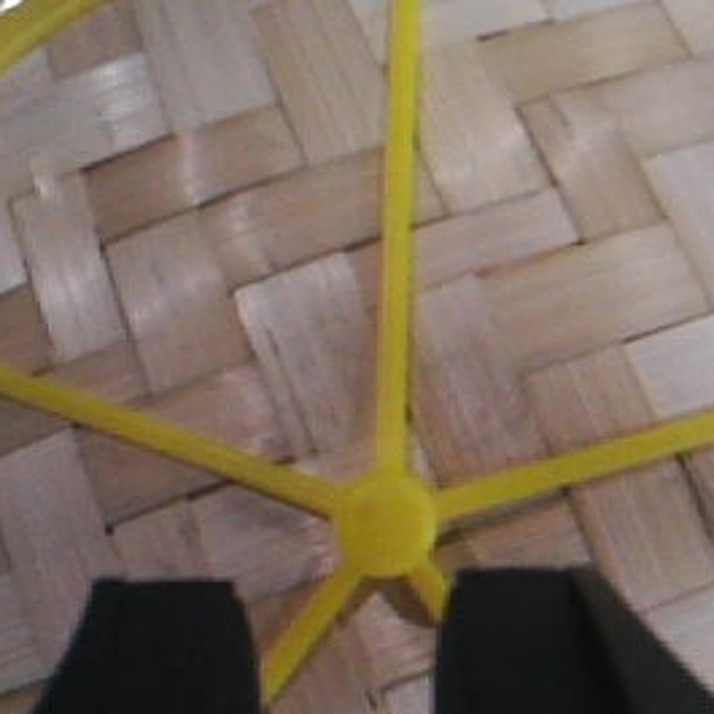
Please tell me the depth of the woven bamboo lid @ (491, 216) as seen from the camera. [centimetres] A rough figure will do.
Somewhere near 19 centimetres.
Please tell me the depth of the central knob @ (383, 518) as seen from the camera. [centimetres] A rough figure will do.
Somewhere near 18 centimetres.
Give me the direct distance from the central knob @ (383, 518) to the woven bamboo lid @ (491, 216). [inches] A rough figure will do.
2 inches or so.
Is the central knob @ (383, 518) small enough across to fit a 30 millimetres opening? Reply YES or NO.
YES
